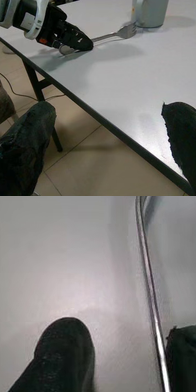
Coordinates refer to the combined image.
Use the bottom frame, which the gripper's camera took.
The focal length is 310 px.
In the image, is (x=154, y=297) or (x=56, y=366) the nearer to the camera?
(x=56, y=366)

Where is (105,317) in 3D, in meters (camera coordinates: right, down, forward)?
(0.002, 0.009, 0.111)

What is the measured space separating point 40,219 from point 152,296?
0.176ft

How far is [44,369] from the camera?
2.77 inches

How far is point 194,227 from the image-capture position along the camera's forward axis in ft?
0.383

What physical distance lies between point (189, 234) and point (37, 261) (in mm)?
58

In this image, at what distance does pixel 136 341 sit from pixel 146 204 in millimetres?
52

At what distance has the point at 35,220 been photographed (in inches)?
4.91

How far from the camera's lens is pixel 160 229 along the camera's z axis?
11.7cm

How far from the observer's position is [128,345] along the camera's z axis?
0.352 ft

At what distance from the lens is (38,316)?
113 mm

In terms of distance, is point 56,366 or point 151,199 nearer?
point 56,366

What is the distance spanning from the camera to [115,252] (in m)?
0.118

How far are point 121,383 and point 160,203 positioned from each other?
0.069 meters

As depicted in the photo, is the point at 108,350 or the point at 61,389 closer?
the point at 61,389

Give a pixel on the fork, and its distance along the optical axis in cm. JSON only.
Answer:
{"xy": [149, 279], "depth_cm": 11.2}

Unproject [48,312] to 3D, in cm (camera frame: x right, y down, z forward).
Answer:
(-1.8, 0.7, 11.4)

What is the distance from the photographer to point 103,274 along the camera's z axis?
116 mm
